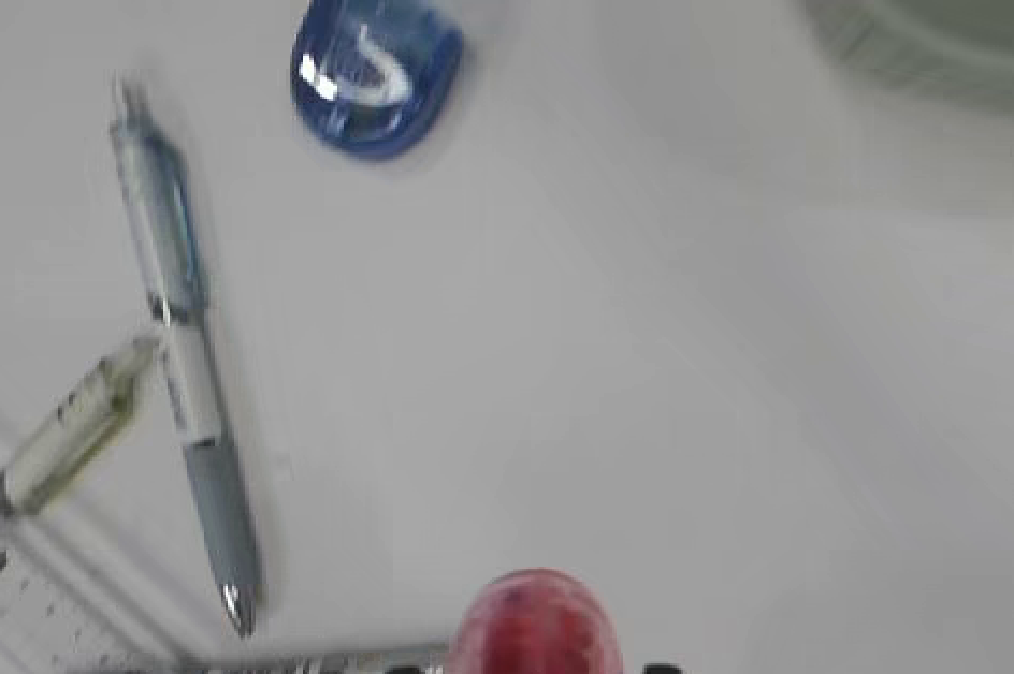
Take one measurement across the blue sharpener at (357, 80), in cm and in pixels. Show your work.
True size ≈ 4.0 cm
Endpoints: (291, 80), (454, 80)
Size in the image = 454 - 291 = 163 px
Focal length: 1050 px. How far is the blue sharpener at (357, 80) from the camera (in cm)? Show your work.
Depth = focal length * true size / size in the image = 1050 * 4.0 / 163 = 25.8 cm
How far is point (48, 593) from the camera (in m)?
0.30
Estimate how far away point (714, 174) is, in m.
0.27
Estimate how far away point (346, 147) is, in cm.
26.7
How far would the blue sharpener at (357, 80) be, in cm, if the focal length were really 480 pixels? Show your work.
Depth = focal length * true size / size in the image = 480 * 4.0 / 163 = 11.8 cm
